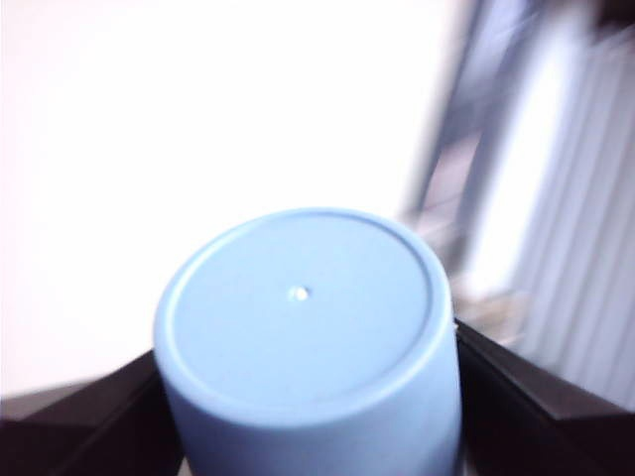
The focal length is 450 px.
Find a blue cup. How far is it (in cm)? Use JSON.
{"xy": [303, 338], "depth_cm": 8.3}
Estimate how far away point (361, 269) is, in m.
0.09
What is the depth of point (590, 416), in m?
0.07
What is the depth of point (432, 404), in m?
0.08
